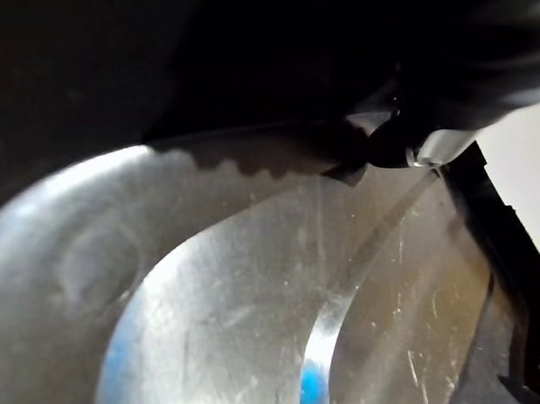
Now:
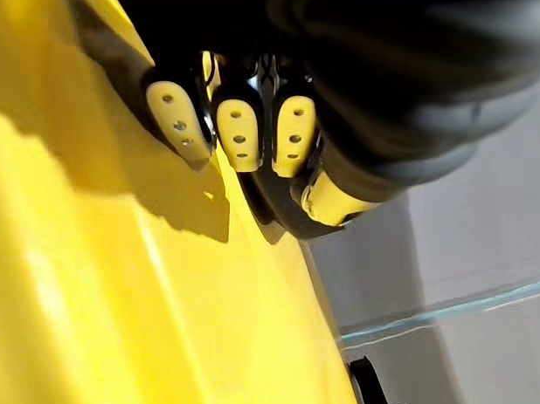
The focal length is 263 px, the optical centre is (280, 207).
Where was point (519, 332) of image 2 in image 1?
out of view
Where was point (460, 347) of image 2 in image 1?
out of view
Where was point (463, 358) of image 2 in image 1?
out of view
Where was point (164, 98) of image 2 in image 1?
moved
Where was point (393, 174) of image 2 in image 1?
on the gripper
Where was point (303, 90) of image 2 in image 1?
moved
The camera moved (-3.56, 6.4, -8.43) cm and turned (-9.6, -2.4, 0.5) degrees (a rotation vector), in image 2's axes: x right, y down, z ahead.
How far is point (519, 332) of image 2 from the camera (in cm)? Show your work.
Same point in image 1: out of view, so can't triangulate
Depth by eye ≈ 75.9 cm
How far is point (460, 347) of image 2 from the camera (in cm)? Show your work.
Same point in image 1: out of view, so can't triangulate
Depth by eye ≈ 75.7 cm
